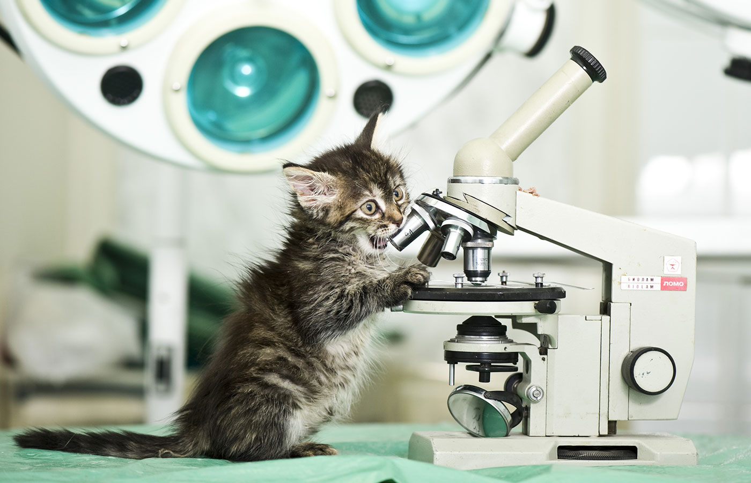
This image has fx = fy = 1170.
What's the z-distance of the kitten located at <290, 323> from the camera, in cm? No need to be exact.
85 centimetres.
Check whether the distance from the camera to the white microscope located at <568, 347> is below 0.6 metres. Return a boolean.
false
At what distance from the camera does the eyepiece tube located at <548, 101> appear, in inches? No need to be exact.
That's 32 inches.
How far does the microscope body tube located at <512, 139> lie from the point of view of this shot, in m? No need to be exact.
Its depth is about 0.82 metres.
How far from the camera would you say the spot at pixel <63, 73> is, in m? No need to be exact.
0.88 metres from the camera.
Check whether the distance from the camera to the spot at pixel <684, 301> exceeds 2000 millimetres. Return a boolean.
false
